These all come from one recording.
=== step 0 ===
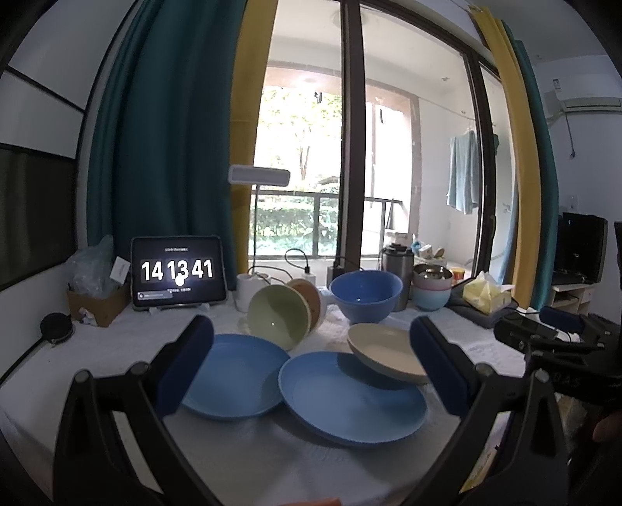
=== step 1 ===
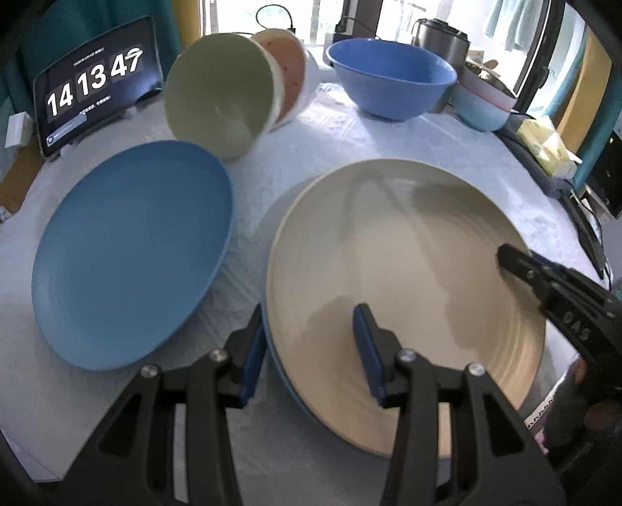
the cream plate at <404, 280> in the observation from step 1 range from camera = 14.5 cm
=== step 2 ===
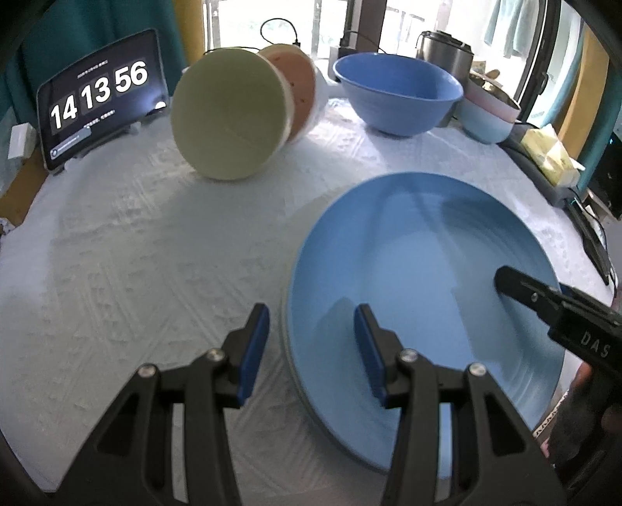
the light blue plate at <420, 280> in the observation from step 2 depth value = 14.4 cm
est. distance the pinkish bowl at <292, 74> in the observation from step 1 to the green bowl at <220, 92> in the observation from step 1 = 8.7 cm
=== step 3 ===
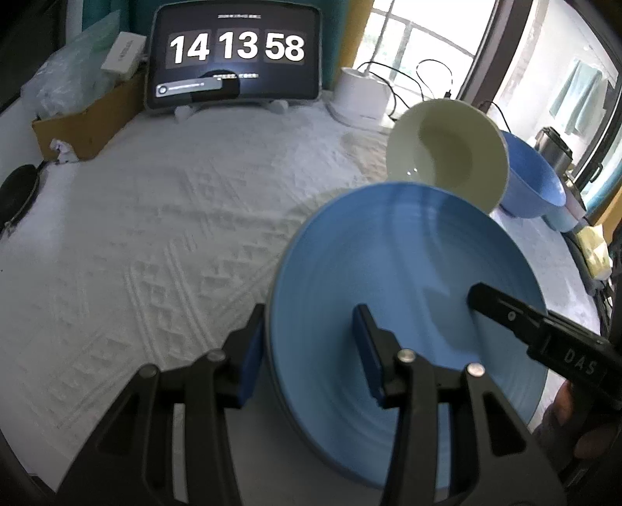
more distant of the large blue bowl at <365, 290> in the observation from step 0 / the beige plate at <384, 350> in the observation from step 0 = the large blue bowl
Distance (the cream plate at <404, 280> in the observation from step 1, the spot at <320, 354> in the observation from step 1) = 7.3 cm
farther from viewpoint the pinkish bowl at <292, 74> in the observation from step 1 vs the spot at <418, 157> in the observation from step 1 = the spot at <418, 157> in the observation from step 1
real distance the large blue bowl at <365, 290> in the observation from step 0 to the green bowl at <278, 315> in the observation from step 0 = 23.9 cm
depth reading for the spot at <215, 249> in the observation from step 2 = 15.9 cm
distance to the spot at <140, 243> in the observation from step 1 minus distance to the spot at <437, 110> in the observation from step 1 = -16.2 cm
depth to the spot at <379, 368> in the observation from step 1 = 7.3 cm
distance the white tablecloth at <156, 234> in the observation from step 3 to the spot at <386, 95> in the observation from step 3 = 35.7 cm
